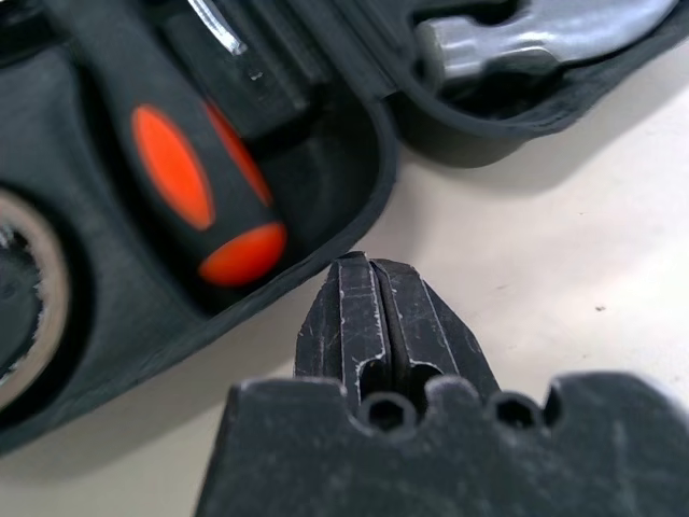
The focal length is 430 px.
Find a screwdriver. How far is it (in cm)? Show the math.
Position in the image: (201, 183)
Edges: (126, 154), (210, 104)
Size in pixels = √((210 − 126)² + (154 − 104)²) = 98 px
True size ≈ 2.4 cm
Distance = focal length × true size ÷ size in pixels = 430 × 2.4 ÷ 98 = 10.5 cm
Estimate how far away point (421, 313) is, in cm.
7.4
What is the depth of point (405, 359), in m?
0.066
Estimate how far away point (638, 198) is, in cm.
13.8
